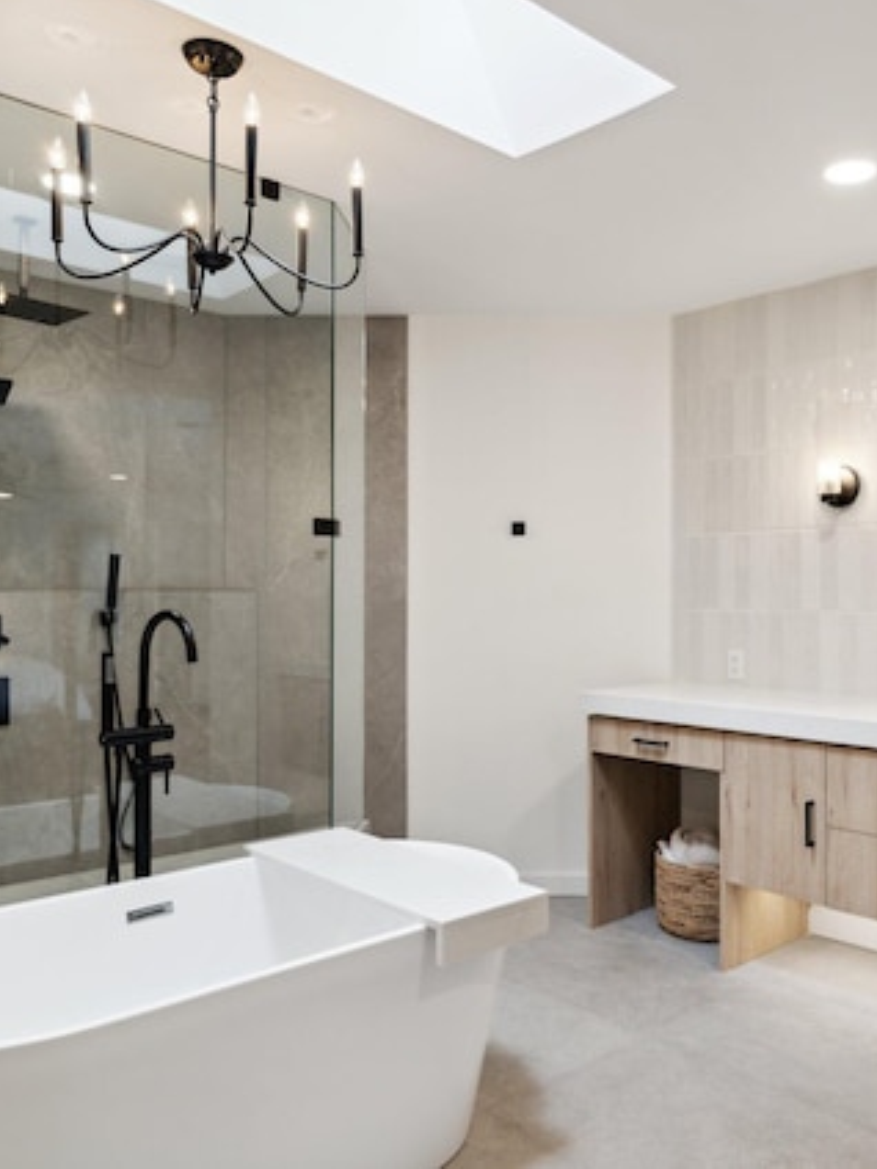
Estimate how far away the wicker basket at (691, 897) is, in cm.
353.5
